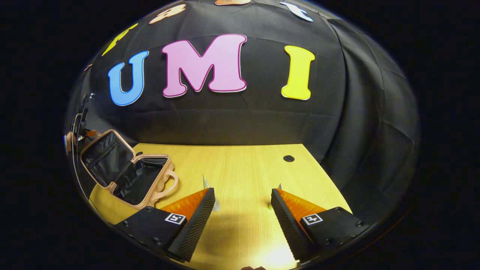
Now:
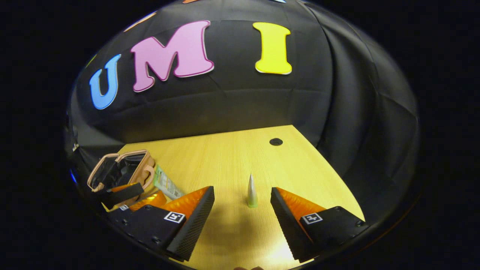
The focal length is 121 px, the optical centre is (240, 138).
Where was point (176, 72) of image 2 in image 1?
[210, 86]
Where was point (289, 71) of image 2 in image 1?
[308, 97]
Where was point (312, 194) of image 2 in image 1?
[316, 203]
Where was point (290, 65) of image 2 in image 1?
[309, 91]
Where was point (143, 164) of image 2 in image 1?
[165, 168]
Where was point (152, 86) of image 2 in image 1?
[183, 94]
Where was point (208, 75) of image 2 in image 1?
[240, 94]
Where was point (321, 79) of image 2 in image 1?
[333, 105]
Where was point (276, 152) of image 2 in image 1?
[289, 167]
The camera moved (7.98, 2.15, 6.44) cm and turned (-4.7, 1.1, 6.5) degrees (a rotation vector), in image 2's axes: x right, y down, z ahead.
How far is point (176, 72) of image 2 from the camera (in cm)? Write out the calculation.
Same point in image 1: (210, 86)
Lens distortion: too large to triangulate
Depth by eye: about 33.8 cm
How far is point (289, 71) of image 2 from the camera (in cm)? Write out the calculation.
Same point in image 1: (308, 97)
Lens distortion: too large to triangulate
Depth by eye: about 40.8 cm
